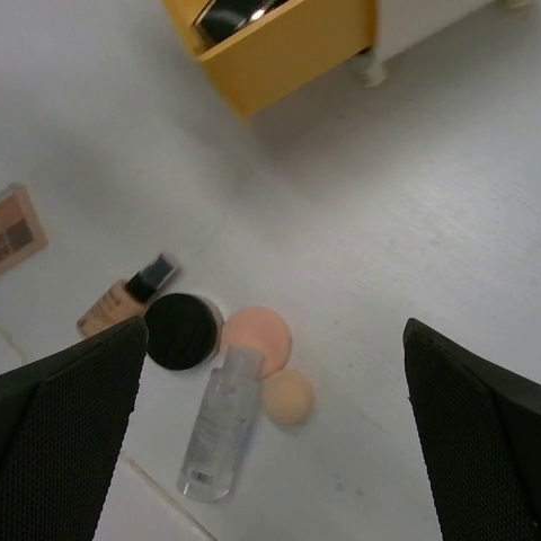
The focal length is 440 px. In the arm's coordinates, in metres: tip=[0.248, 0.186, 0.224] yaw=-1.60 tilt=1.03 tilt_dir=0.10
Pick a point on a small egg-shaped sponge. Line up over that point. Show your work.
Small egg-shaped sponge: at (287, 393)
Where the gripper would land: (337, 332)
Gap right in the image ~ -0.031 m
Gap up in the image ~ -0.043 m
Image right, in the arm's axes = (cos(yaw), sin(yaw)) = (cos(-1.60), sin(-1.60)) = (-0.029, -1.000)
Image up, in the arm's axes = (-sin(yaw), cos(yaw)) = (1.000, -0.029)
Move = gap right * image right + gap up * image up = -0.031 * (-0.029, -1.000) + (-0.043) * (1.000, -0.029) = (-0.042, 0.032) m
Target = tip + move = (0.248, 0.186) + (-0.042, 0.032) = (0.206, 0.218) m
Distance to move = sqrt((-0.042)**2 + 0.032**2) = 0.053 m
Lined up before moving (within 0.02 m)? 0.053 >= 0.02, so no
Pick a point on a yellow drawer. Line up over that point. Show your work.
Yellow drawer: at (303, 38)
Where the gripper would land: (337, 332)
Gap right in the image ~ -0.001 m
Gap up in the image ~ 0.150 m
Image right, in the arm's axes = (cos(yaw), sin(yaw)) = (cos(-1.60), sin(-1.60)) = (-0.029, -1.000)
Image up, in the arm's axes = (-sin(yaw), cos(yaw)) = (1.000, -0.029)
Move = gap right * image right + gap up * image up = -0.001 * (-0.029, -1.000) + 0.150 * (1.000, -0.029) = (0.150, -0.003) m
Target = tip + move = (0.248, 0.186) + (0.150, -0.003) = (0.398, 0.183) m
Distance to move = sqrt(0.150**2 + (-0.003)**2) = 0.150 m
Lined up before moving (within 0.02 m)? 0.150 >= 0.02, so no
